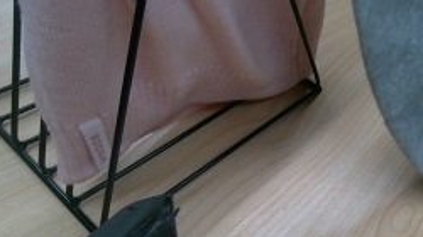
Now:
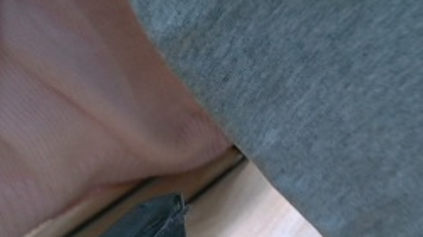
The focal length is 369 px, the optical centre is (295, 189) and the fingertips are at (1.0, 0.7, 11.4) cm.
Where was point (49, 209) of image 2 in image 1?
[159, 116]
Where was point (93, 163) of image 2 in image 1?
[196, 74]
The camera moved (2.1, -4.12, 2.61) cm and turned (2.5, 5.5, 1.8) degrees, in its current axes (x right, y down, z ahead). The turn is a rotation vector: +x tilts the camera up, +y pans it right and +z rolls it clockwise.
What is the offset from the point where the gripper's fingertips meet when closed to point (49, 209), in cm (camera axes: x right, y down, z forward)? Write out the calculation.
Same point in image 1: (159, 116)
Lens distortion: small
Without the rotation = (159, 116) rotated by (-2.5, -5.5, -1.8) degrees = (116, 135)
Disparity in y = 135 - 209 = -74 px
Pixels from centre = 135 - 189 = -54 px
Depth = (focal length × move down - pixels from centre × move ahead) / disparity = (369 × (-4.12) - (-54) × 2.61) / (-74) = (-1520.28 - (-140.94)) / (-74) = -1379.34 / (-74) = 18.6 cm
Right of the camera = (x - centre x) × depth / focal length = (49 - 295) × 18.6 / 369 = -12.4 cm
Down from the camera = (y - centre y) × depth / focal length = (209 - 189) × 18.6 / 369 = 1.0 cm
From the fingertips = (right, down, depth) - fingertips = (-12.4, 1.0, 18.6) - (1.0, 0.7, 11.4) = (-13.4, 0.3, 7.2) cm
Between the fingers? no
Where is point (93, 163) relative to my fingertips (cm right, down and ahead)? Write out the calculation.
Same point in image 1: (196, 74)
Lens distortion: small
Without the rotation = (196, 74) rotated by (-2.5, -5.5, -1.8) degrees = (155, 92)
Disparity in y = 92 - 163 = -71 px
Pixels from centre = 92 - 189 = -97 px
Depth = (focal length × move down - pixels from centre × move ahead) / disparity = (369 × (-4.12) - (-97) × 2.61) / (-71) = (-1520.28 - (-253.17)) / (-71) = -1267.11 / (-71) = 17.8 cm
Right of the camera = (x - centre x) × depth / focal length = (93 - 295) × 17.8 / 369 = -9.7 cm
Down from the camera = (y - centre y) × depth / focal length = (163 - 189) × 17.8 / 369 = -1.3 cm
From the fingertips = (right, down, depth) - fingertips = (-9.7, -1.3, 17.8) - (1.0, 0.7, 11.4) = (-10.7, -2.0, 6.4) cm
Between the fingers? no
